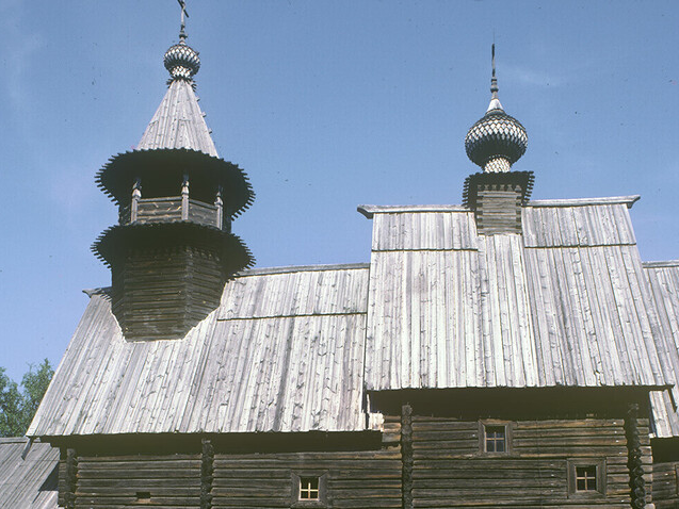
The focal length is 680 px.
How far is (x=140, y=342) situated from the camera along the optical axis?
58.2 ft

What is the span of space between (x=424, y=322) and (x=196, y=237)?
21.5ft

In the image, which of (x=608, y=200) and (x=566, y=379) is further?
(x=608, y=200)

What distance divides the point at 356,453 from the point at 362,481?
0.61 metres

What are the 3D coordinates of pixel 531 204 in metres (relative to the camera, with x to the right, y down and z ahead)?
(5.43, -1.40, 19.12)

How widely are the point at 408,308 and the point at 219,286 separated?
5.50 metres

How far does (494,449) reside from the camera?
47.2 ft

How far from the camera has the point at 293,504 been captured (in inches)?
575

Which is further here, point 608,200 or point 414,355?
point 608,200

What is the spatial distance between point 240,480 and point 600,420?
7871mm

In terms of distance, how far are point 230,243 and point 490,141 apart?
26.5 feet

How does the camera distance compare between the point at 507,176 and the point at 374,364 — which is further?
the point at 507,176

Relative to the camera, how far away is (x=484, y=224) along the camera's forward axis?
61.0 ft

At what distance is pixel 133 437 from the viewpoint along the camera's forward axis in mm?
15579

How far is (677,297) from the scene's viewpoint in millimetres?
17108

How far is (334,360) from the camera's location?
53.3 ft

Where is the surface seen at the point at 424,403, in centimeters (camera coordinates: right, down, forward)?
(185, 322, 1468)

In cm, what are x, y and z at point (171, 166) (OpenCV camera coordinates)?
(-463, -242, 1884)

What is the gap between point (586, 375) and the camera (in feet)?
46.6

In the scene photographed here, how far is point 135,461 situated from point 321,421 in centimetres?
448

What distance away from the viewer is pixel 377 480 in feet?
47.4
